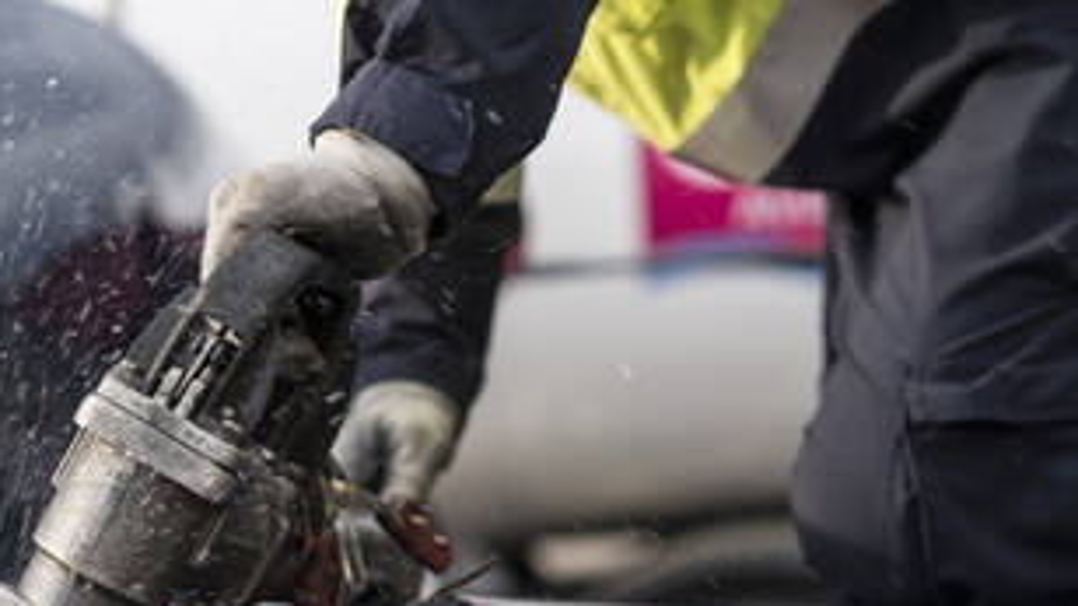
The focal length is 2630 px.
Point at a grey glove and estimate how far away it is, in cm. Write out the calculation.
Pixel: (327, 204)
Endpoints: (208, 208), (432, 204)
Size in pixels = √((432 − 208)² + (208 − 204)²) = 224 px
Actual size ≈ 10.4 cm
Distance = focal length × actual size / size in pixels = 2630 × 10.4 / 224 = 122.1 cm
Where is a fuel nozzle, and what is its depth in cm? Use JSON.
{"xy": [176, 502], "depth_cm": 112.2}
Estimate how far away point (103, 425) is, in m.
1.118
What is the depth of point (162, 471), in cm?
111.0
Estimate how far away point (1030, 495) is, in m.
1.587
